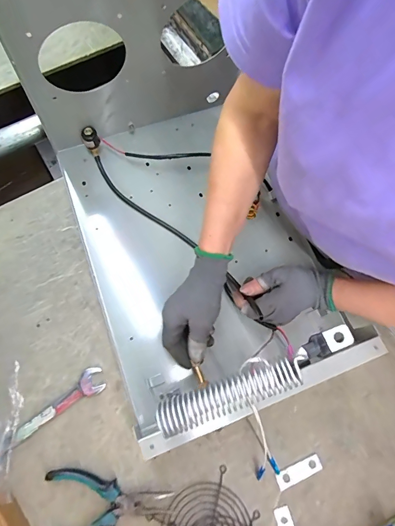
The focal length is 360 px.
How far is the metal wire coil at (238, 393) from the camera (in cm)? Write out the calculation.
Edges: (156, 421), (300, 372)
True span ≈ 15.1 cm
Span in pixels = √((300 - 156)² + (421 - 372)²) = 152 px
Depth = focal length · true span / span in pixels = 360 · 15.1 / 152 = 35.8 cm
